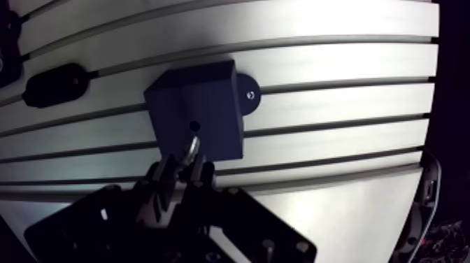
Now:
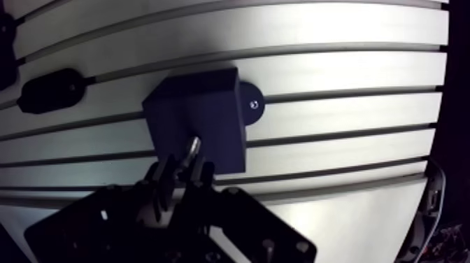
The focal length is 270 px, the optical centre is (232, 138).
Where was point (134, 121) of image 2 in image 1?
[137, 113]
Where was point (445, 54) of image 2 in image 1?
[436, 46]
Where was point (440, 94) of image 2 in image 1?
[432, 84]
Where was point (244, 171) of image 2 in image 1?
[241, 160]
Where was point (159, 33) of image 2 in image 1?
[159, 28]
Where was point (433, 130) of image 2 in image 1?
[427, 120]
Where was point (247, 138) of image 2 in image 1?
[245, 128]
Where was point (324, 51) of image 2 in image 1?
[318, 43]
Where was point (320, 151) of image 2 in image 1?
[316, 141]
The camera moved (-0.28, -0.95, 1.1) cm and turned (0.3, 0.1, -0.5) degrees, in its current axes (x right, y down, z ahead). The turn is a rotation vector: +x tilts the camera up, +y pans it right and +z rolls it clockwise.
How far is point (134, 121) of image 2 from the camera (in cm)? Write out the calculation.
Match in image 1: (137, 113)
Lens distortion: too large to triangulate
Depth by eye ≈ 29.0 cm
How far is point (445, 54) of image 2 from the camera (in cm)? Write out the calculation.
Match in image 1: (436, 46)
Lens distortion: too large to triangulate
Depth by eye ≈ 23.0 cm
